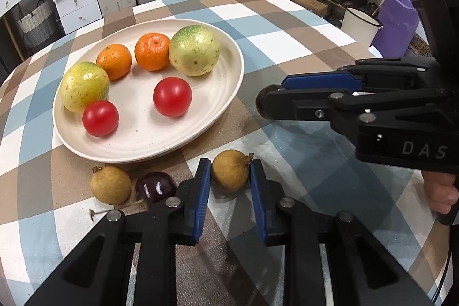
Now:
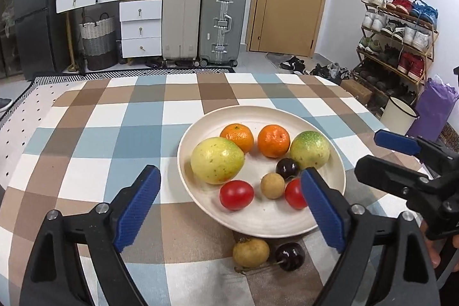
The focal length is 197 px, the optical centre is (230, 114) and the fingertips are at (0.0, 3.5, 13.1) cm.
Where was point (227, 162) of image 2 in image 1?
[79, 84]
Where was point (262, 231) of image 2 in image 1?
[129, 155]
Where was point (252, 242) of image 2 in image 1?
[101, 171]
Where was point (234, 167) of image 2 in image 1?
[89, 87]
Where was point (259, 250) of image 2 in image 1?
[105, 179]
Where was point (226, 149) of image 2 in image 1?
[83, 70]
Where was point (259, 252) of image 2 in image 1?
[105, 181]
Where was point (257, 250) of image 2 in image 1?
[102, 179]
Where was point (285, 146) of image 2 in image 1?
[164, 52]
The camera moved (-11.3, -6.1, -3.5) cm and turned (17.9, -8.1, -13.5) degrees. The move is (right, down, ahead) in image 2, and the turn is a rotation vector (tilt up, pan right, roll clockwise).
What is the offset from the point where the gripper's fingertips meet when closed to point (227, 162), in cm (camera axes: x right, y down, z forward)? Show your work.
In image 1: (79, 84)
Lens distortion: too large to triangulate
Depth by eye ≈ 21.0 cm
Right of the camera ≈ -0.3 cm
Down from the camera ≈ 5.3 cm
Offset = (right, down, depth) − fingertips = (-0.3, 5.3, 21.0) − (0.0, 3.5, 13.1) = (-0.3, 1.8, 7.9) cm
Would the fingertips close on that exact spot? no
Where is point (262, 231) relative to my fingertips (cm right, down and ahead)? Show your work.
In image 1: (129, 155)
Lens distortion: too large to triangulate
Depth by eye ≈ 17.8 cm
Right of the camera ≈ 3.4 cm
Down from the camera ≈ 12.3 cm
Offset = (right, down, depth) − fingertips = (3.4, 12.3, 17.8) − (0.0, 3.5, 13.1) = (3.4, 8.8, 4.7) cm
Would the fingertips close on that exact spot? no
